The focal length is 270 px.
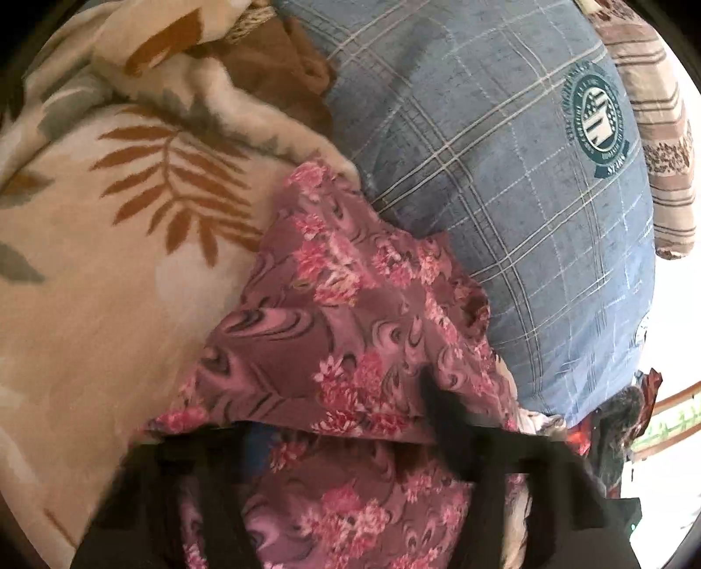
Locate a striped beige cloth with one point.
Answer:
(657, 131)

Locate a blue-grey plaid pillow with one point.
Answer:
[504,184]

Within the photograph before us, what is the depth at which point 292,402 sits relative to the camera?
75mm

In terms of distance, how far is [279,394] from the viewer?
75 mm

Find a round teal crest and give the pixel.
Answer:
[598,123]

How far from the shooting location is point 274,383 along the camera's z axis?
7.6cm

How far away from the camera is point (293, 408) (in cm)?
7.4

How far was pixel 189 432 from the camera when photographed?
0.059 metres

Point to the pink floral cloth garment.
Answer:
(351, 315)

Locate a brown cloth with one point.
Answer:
(272,75)

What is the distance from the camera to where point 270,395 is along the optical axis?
0.074 metres
